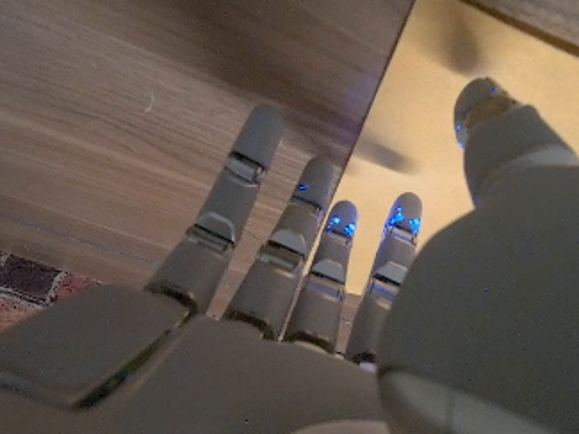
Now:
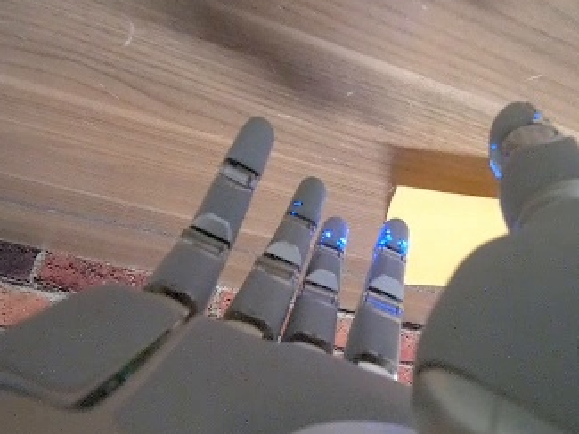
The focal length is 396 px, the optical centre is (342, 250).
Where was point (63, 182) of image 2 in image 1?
[84, 216]
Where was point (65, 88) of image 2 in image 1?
[90, 139]
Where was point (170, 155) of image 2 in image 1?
[183, 204]
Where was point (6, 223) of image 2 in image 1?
[29, 244]
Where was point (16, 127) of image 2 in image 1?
[45, 166]
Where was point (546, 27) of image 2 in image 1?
hidden
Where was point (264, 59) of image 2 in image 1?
hidden
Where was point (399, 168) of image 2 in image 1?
hidden
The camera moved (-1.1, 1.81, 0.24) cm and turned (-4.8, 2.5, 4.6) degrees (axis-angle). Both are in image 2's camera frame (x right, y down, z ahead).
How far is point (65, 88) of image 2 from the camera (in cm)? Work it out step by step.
Same point in image 1: (90, 139)
Lens distortion: small, but non-square pixels can throw off triangulation
Depth by eye ≈ 23.9 cm
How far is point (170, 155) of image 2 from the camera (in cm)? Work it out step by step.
Same point in image 1: (183, 204)
Lens distortion: small, but non-square pixels can throw off triangulation
Depth by eye ≈ 30.0 cm
